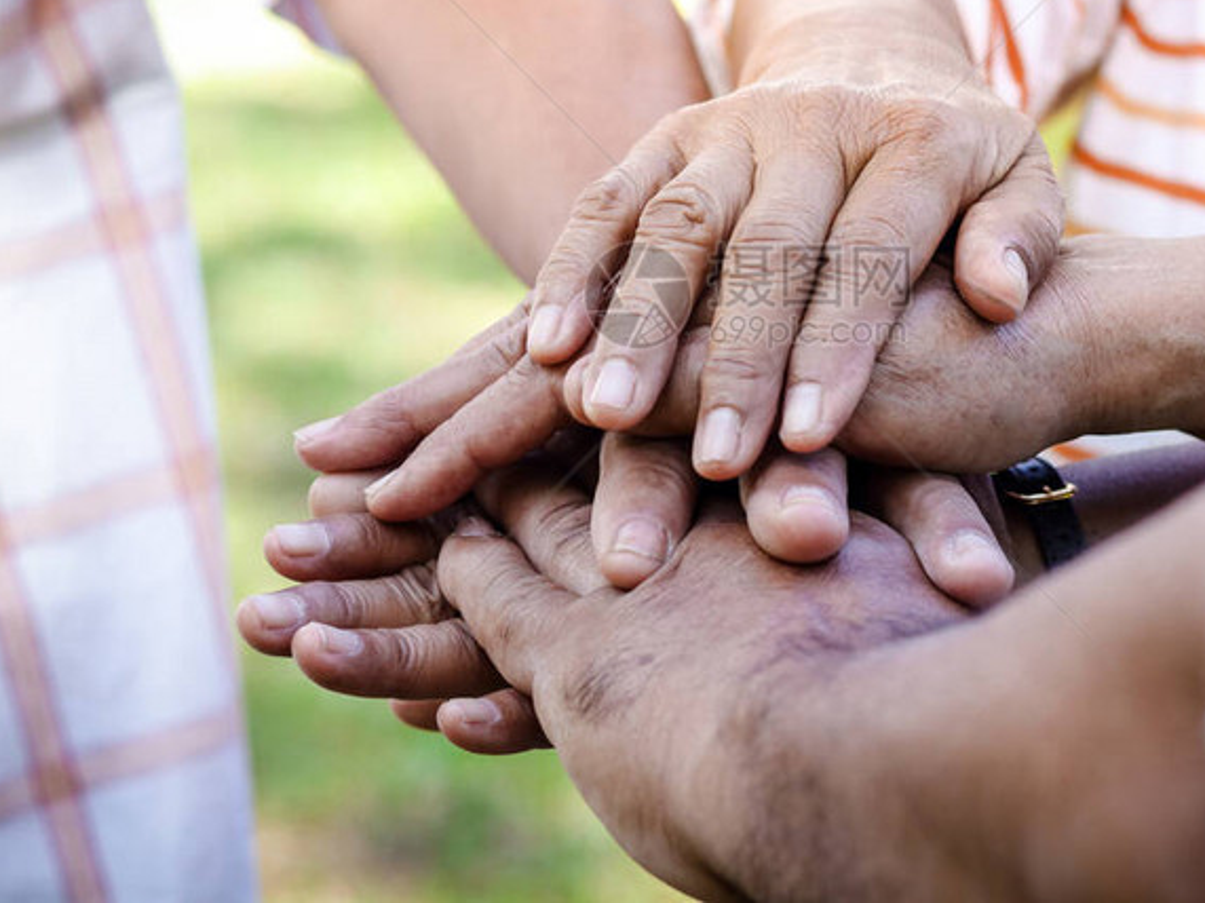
Depth estimate for the watch, please. Report lengths in centimeters. Roughly is fine. Number only.
50
